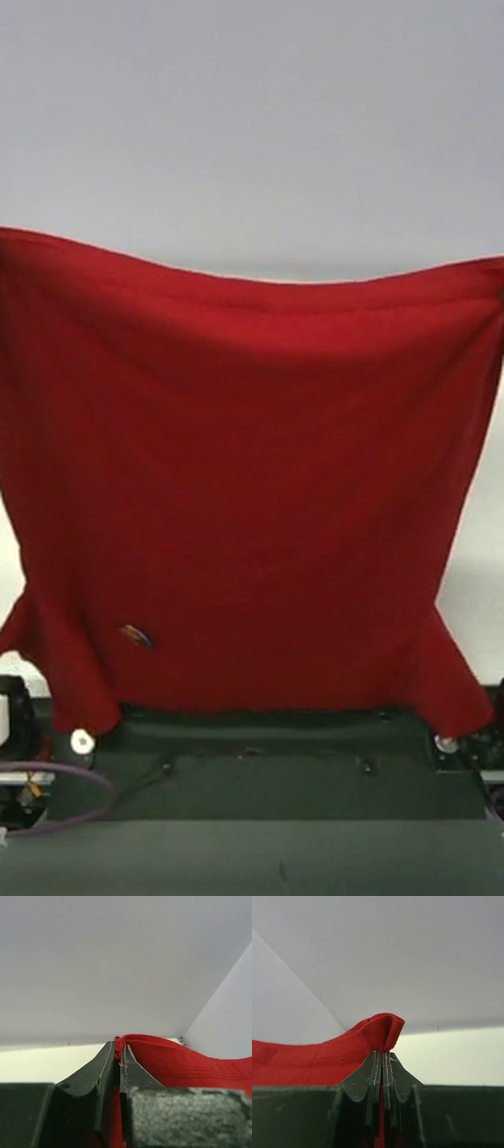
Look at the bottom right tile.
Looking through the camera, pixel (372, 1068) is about 4 inches away.
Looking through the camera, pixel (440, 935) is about 22 inches away.
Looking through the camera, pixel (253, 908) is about 29 inches away.
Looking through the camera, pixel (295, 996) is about 37 inches away.
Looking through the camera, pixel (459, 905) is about 19 inches away.
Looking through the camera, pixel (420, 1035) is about 33 inches away.
